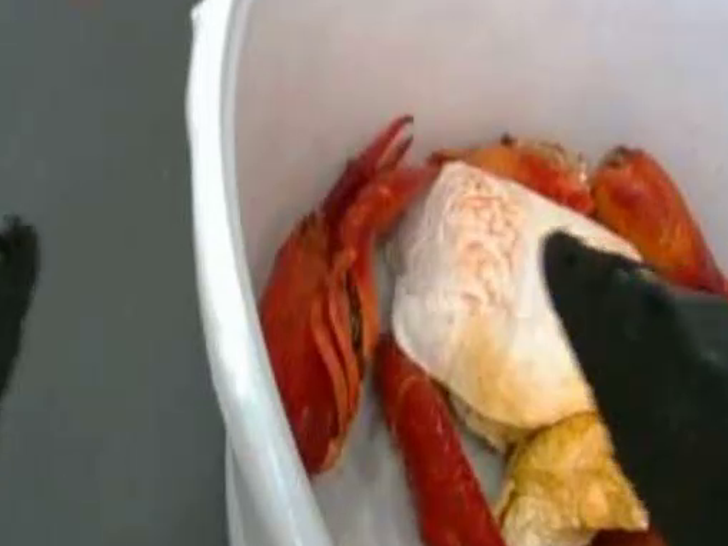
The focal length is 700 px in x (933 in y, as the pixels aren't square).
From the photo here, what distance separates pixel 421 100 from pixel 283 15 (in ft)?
0.237

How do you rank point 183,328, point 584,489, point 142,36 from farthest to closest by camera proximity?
1. point 142,36
2. point 183,328
3. point 584,489

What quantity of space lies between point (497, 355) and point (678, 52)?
9.8 centimetres

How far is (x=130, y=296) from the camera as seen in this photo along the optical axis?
22.0cm

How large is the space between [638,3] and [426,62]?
0.206ft

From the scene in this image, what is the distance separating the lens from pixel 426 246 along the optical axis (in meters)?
0.198

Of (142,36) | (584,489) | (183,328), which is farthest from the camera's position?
(142,36)

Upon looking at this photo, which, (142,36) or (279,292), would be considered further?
(142,36)

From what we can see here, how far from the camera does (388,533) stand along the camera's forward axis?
0.183 m

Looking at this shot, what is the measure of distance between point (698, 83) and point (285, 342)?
143mm

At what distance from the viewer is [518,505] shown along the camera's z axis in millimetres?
179

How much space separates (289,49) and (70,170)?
0.106 metres

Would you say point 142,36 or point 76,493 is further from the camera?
point 142,36

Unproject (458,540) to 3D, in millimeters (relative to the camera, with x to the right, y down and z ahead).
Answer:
(22, 48, 174)

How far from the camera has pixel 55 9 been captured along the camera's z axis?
10.55 inches

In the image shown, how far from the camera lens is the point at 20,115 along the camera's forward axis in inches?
9.38

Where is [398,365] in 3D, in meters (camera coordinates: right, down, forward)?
(0.008, 0.018, 0.188)

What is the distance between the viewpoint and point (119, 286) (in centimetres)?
22.0

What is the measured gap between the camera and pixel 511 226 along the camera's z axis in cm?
19.9

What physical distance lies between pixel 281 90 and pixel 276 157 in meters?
0.014

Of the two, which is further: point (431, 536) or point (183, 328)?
point (183, 328)

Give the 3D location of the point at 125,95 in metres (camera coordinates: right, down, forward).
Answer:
(-0.093, -0.052, 0.258)

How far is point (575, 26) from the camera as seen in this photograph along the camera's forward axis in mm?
227
